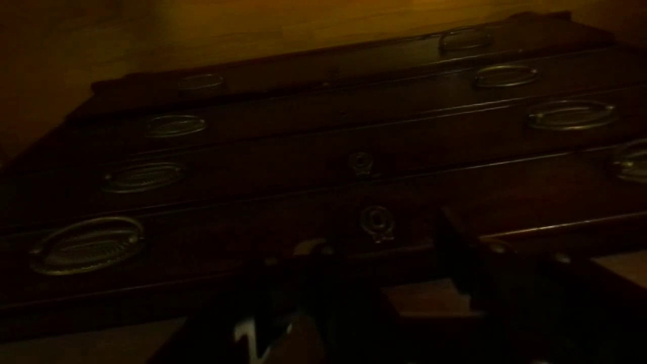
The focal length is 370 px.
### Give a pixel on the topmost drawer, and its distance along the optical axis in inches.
<242, 237>, 13 in

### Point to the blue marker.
I can't spot any blue marker.

